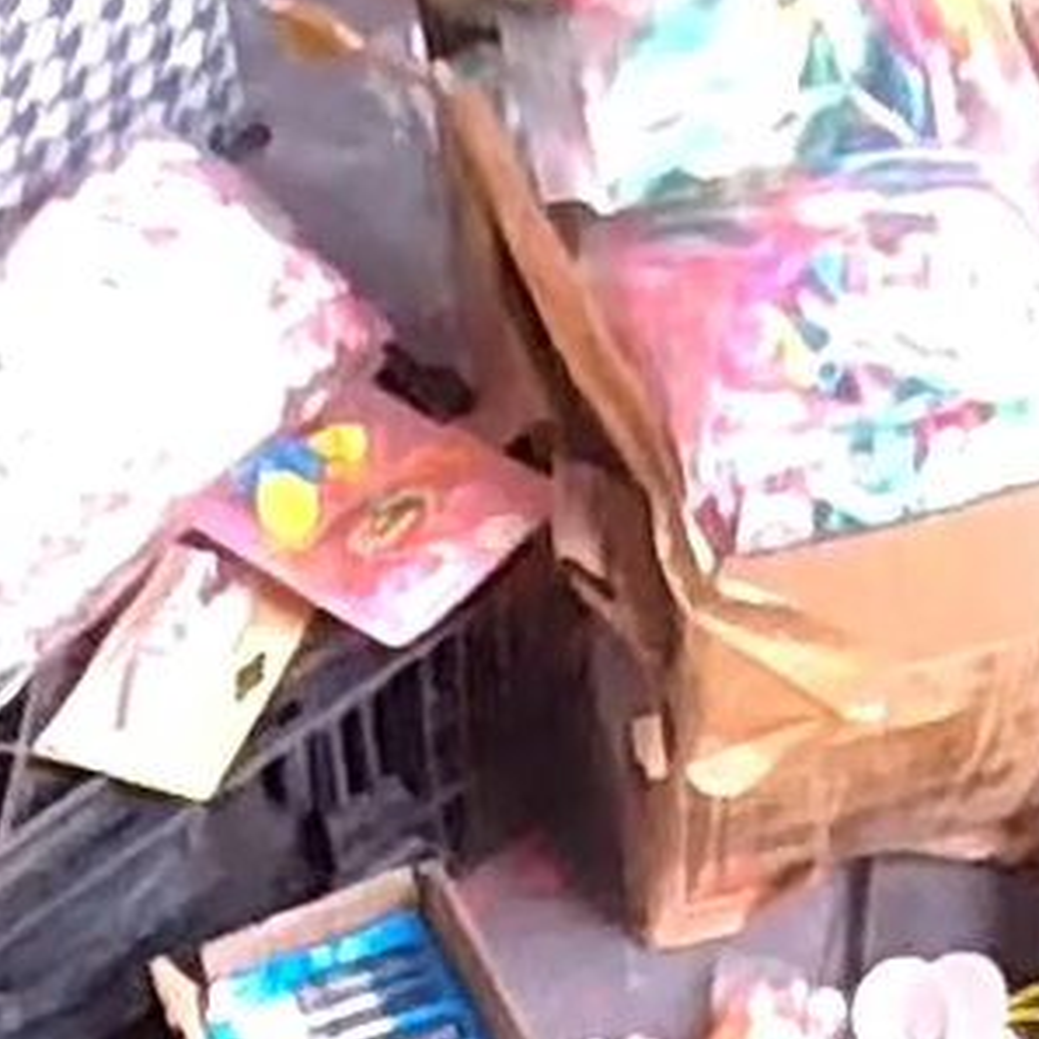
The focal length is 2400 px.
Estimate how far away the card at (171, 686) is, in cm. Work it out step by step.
Edges: (229, 558), (94, 777)
Physical size ≈ 7.9 cm
Size in the image = sqrt((229 - 94)^2 + (777 - 558)^2) = 257 px
Depth = focal length * physical size / size in the image = 2400 * 7.9 / 257 = 73.8 cm
